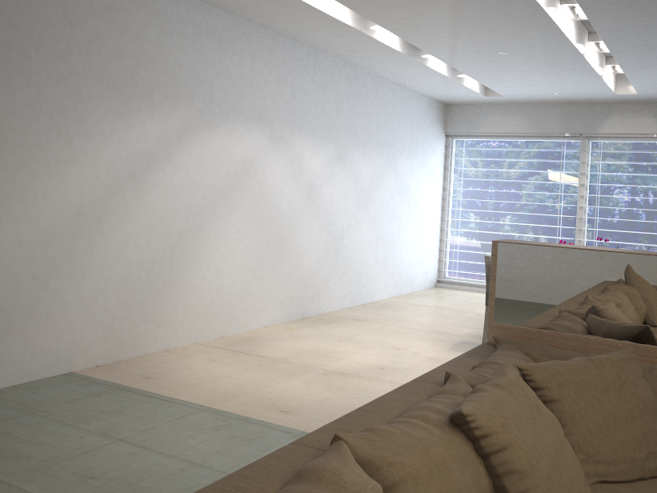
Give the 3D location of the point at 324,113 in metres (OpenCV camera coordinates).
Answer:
(-0.04, -1.27, 6.68)

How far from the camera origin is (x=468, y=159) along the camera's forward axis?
9.64 meters

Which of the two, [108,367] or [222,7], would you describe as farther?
[222,7]

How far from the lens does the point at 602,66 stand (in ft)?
23.2

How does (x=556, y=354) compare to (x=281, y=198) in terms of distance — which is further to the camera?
(x=281, y=198)

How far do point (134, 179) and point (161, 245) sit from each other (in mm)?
527

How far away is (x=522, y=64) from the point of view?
6610 mm

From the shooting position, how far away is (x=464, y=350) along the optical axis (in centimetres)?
569

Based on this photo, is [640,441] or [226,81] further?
[226,81]

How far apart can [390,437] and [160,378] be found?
3.01 metres

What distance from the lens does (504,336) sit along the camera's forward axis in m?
2.81

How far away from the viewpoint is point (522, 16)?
4.93 meters

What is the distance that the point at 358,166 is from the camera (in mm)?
7418

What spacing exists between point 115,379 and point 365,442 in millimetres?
3044

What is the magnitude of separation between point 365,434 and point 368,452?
0.06m

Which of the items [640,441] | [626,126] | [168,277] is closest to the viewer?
[640,441]

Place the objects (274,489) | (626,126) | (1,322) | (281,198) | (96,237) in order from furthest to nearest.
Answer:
(626,126), (281,198), (96,237), (1,322), (274,489)

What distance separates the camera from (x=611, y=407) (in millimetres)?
2108

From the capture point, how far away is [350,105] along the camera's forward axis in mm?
7126

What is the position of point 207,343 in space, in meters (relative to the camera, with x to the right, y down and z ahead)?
(-0.90, 0.72, 5.30)

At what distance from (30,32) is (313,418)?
101 inches

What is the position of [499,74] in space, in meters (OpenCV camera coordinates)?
(1.75, -1.77, 7.16)

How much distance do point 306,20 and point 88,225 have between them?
2.35 meters
